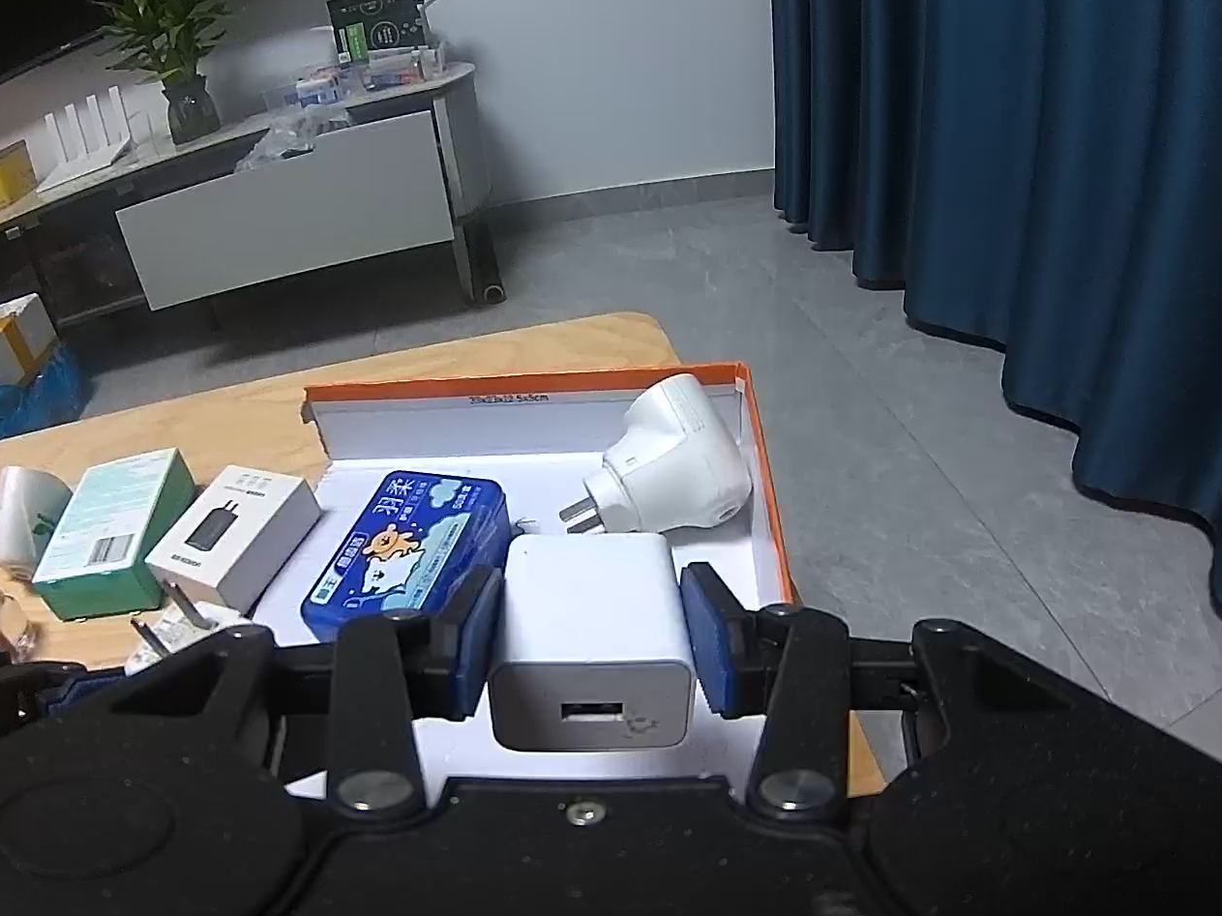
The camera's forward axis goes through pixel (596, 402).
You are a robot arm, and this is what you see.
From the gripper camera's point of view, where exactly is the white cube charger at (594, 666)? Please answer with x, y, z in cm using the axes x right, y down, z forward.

0.1, 4.0, 11.0

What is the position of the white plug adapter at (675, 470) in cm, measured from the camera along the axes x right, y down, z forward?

3.4, 2.3, 28.5

